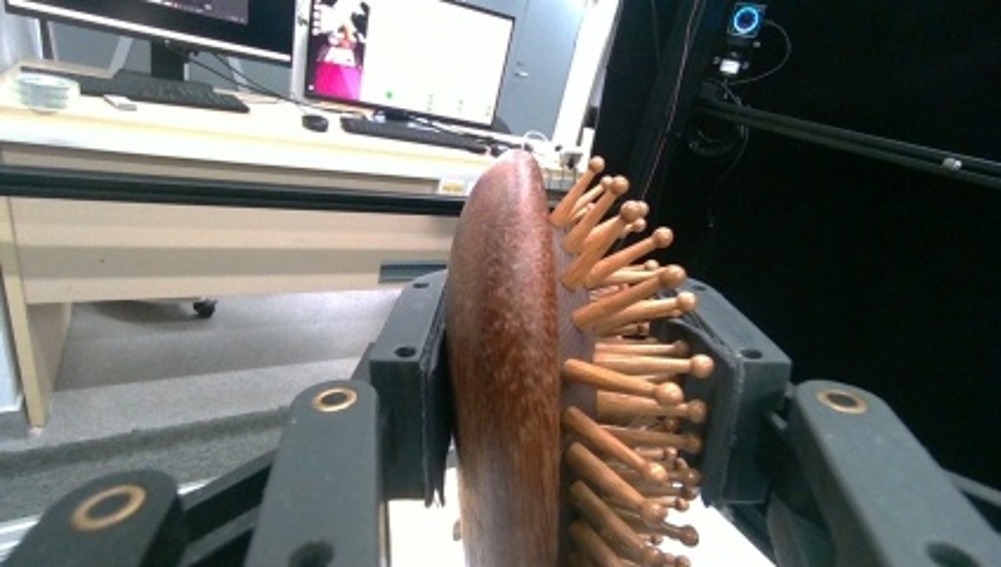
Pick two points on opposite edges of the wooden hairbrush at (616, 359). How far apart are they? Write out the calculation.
Physical span ≈ 4.3 cm
Endpoints: (449, 359), (711, 359)
Apparent span = 711 - 449 = 262 px
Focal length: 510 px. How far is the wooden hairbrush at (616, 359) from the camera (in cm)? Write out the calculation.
Distance from the camera = focal length · physical span / apparent span = 510 · 4.3 / 262 = 8.4 cm
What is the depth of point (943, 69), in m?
0.928
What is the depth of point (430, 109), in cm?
164.7
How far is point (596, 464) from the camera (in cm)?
8.3
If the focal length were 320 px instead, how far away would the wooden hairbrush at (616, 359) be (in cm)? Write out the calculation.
Distance from the camera = focal length · physical span / apparent span = 320 · 4.3 / 262 = 5.3 cm
